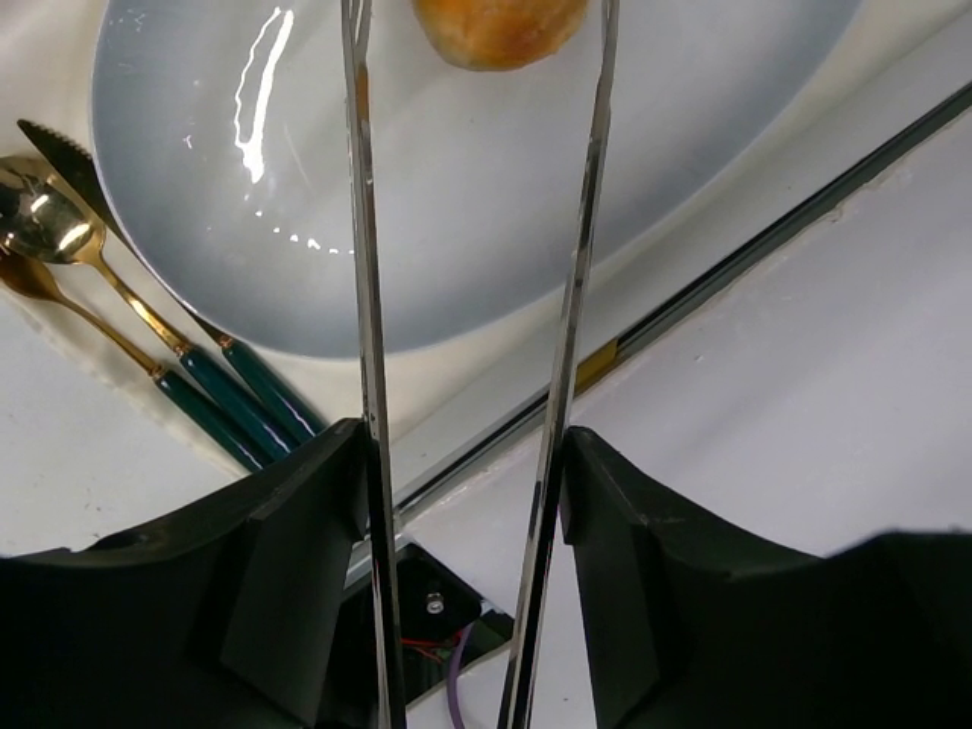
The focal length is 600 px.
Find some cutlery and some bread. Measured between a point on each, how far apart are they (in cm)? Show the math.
Cutlery: pixel (69, 158), depth ~ 23.3 cm
Bread: pixel (477, 34), depth ~ 20.7 cm
Offset in the image plane ~ 16.5 cm
Depth offset = 23.3 - 20.7 = 2.6 cm
Distance = sqrt(offset in the image plane**2 + depth offset**2) = sqrt(16.5**2 + 2.6**2) = 16.7 cm
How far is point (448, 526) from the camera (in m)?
0.344
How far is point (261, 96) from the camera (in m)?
0.230
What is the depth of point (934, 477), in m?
0.375
